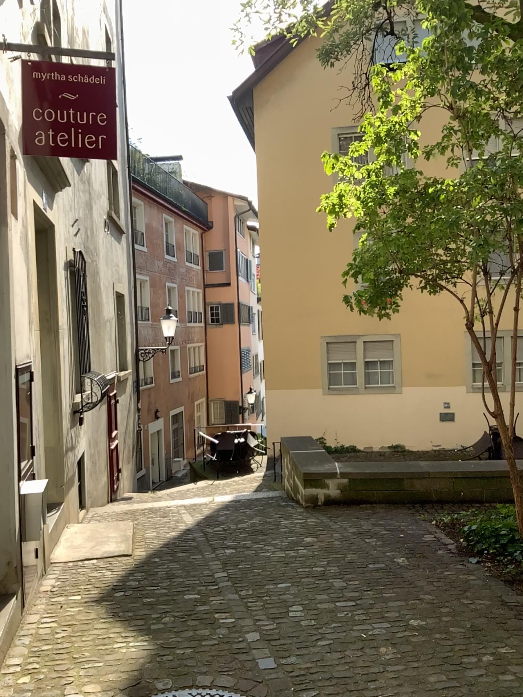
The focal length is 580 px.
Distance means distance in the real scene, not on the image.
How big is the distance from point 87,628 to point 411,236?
337 centimetres

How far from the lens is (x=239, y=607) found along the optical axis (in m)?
3.62

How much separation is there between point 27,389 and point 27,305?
1.71 ft

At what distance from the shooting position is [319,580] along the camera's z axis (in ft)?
13.4

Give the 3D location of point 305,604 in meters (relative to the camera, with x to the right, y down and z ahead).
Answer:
(0.27, 1.61, 3.64)

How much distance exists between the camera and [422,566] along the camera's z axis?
434 cm

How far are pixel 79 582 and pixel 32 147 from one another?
2.92 metres

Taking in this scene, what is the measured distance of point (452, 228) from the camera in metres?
3.90

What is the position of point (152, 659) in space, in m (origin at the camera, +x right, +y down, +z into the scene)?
(-0.55, 1.57, 2.93)

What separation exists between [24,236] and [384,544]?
3655 millimetres

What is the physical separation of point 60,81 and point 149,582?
3193 mm

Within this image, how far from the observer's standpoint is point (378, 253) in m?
4.83

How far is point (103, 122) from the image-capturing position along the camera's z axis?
115 inches

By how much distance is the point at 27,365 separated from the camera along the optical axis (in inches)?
141

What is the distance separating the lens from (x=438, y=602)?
12.0 ft

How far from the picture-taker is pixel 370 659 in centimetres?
290

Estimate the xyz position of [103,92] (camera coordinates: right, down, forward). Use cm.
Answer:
(-80, -128, 293)
